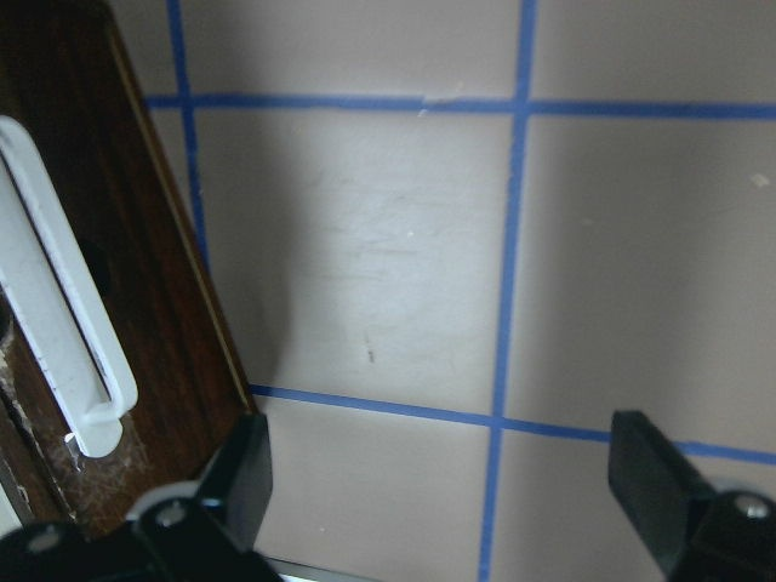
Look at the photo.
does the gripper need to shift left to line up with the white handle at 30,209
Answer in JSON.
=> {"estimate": true}
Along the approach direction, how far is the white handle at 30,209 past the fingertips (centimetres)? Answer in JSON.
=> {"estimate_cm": 11.8}
